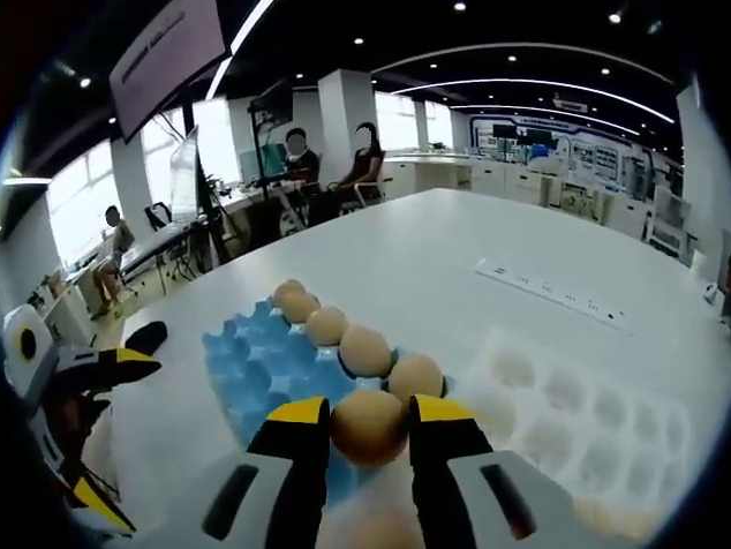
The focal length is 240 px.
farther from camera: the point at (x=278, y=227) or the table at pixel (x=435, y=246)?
The point at (x=278, y=227)

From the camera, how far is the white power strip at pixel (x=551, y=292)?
Approx. 28.8 centimetres

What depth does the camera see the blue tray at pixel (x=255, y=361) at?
Approx. 19.5 centimetres

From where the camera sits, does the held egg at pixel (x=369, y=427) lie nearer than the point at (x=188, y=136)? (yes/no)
Yes

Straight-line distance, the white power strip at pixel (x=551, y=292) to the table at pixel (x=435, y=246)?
Approx. 24.1 centimetres

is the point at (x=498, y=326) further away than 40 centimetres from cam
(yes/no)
No

